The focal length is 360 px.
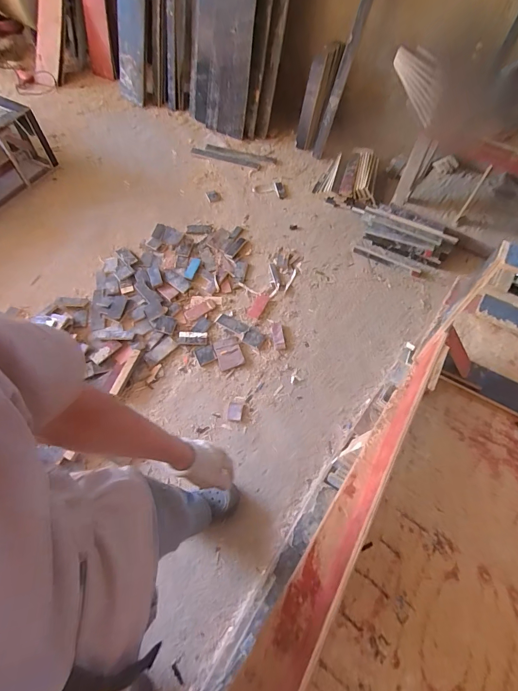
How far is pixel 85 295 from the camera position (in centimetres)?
185.8

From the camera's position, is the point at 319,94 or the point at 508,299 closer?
the point at 508,299

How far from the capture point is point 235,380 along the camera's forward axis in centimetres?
165.3

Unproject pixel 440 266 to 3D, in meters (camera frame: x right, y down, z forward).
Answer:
(1.011, -0.453, 1.941)

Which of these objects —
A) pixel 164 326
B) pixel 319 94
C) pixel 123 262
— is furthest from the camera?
pixel 319 94

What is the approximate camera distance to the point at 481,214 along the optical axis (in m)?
1.936

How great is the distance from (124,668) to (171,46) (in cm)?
293.2

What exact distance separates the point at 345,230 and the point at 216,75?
129.7 cm

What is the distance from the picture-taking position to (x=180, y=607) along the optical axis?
1.309m

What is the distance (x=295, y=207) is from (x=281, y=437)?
141.2cm

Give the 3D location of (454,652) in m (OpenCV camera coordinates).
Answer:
(0.350, 0.541, 0.708)

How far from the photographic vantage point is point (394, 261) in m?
1.961

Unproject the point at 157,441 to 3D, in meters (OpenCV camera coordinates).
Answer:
(-0.156, 0.141, 0.565)

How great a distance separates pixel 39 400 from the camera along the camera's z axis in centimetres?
31.2

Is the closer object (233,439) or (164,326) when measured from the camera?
(233,439)

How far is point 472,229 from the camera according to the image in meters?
1.937

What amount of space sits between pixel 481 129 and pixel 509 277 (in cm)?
107.6

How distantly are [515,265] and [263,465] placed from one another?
1155mm

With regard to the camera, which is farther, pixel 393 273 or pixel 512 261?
pixel 393 273

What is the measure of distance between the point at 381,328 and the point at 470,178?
1200mm

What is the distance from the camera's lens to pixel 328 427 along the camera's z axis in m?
1.556

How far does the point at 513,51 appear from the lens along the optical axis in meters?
1.521

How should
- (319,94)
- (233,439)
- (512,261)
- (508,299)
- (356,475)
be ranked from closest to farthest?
(512,261), (356,475), (508,299), (233,439), (319,94)
